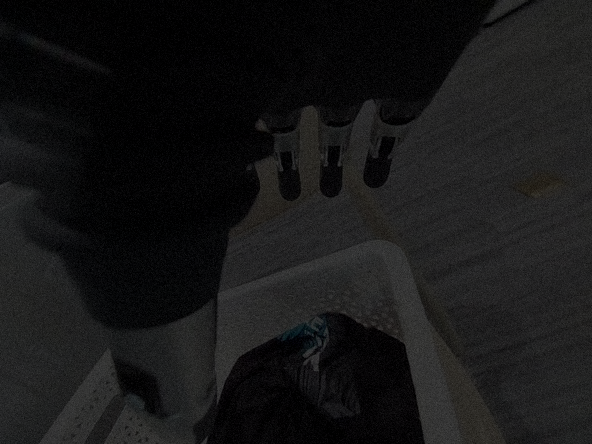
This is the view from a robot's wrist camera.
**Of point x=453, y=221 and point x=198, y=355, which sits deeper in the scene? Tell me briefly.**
Point x=453, y=221.

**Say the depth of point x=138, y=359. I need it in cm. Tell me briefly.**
Estimated at 7.2 cm.

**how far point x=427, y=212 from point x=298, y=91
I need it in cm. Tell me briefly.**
About 106.8 cm.

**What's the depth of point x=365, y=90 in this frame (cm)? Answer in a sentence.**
Its depth is about 7.7 cm.

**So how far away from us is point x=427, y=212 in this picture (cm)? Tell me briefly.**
Looks like 101.2 cm.

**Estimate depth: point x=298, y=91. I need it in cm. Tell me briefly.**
7.0 cm.

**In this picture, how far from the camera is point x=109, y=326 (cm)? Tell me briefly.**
6.8 cm from the camera.

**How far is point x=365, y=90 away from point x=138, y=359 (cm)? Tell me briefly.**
~9.0 cm

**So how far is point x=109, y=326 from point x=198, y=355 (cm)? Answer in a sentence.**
They're about 2.4 cm apart.

